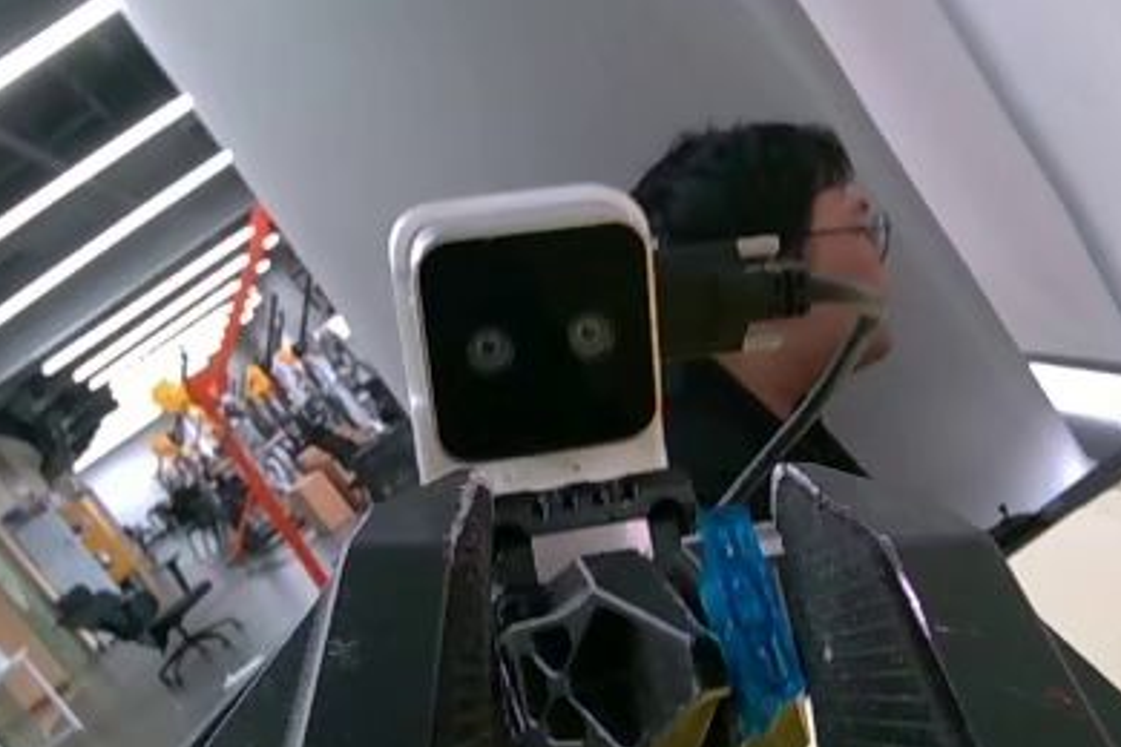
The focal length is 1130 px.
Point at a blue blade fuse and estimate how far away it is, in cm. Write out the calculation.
Pixel: (743, 599)
Opposite edges: (713, 510), (778, 716)
Size in pixels = √((778 - 713)² + (716 - 510)²) = 216 px
True size ≈ 2.1 cm
Depth = focal length · true size / size in pixels = 1130 · 2.1 / 216 = 11.0 cm
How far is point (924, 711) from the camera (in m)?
0.067
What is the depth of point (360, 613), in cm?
7.1
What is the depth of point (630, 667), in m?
0.112
